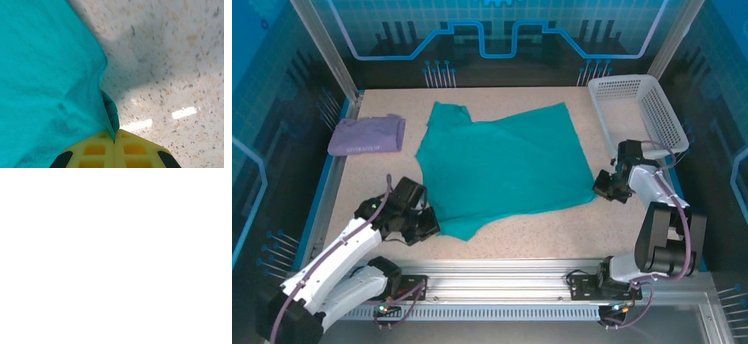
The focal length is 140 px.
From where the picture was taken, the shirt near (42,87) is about 5.7 inches away.
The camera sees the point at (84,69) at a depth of 5.1 inches.
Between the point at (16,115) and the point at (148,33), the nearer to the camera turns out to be the point at (148,33).
